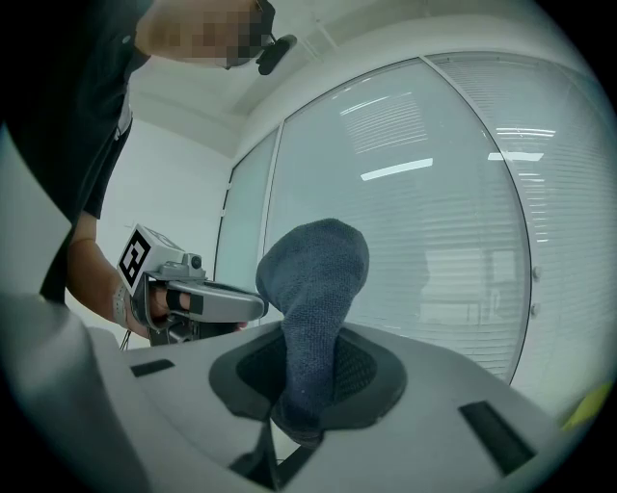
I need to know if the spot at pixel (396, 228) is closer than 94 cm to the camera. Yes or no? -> yes
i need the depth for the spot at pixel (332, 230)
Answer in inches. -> 3.8 in
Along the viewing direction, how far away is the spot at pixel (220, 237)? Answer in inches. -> 56.1 in
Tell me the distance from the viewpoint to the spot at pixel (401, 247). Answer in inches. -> 15.8 in
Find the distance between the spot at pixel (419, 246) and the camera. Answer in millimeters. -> 367 mm
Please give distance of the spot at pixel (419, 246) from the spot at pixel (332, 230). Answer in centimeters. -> 41.0 cm
